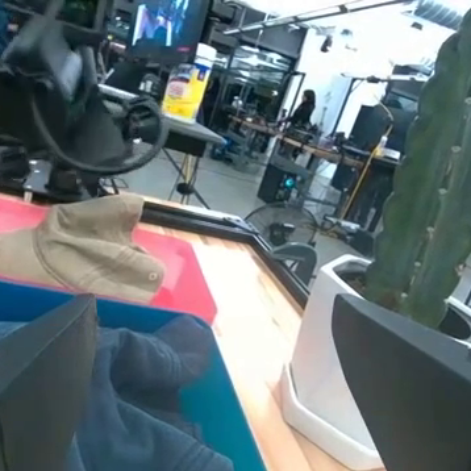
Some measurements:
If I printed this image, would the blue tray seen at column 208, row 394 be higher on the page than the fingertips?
no
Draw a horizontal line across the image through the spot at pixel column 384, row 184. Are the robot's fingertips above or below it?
below
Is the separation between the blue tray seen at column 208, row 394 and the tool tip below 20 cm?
no
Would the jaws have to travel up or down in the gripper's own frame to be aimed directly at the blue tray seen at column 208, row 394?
down
